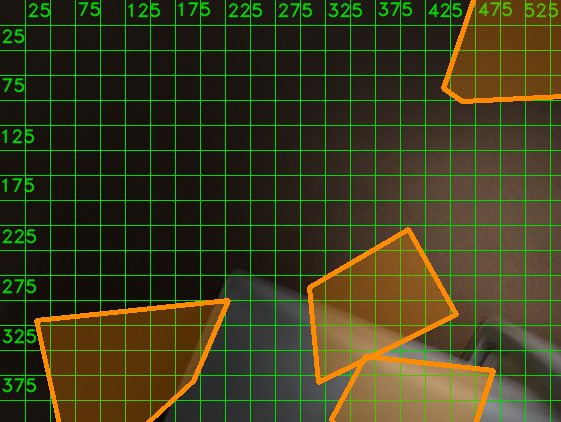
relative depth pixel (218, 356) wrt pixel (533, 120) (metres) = -0.074
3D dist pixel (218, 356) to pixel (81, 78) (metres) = 0.159
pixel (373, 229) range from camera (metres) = 0.376
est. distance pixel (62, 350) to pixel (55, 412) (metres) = 0.037
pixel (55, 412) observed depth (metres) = 0.380
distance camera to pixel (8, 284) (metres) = 0.367
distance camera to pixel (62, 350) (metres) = 0.375
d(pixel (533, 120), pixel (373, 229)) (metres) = 0.107
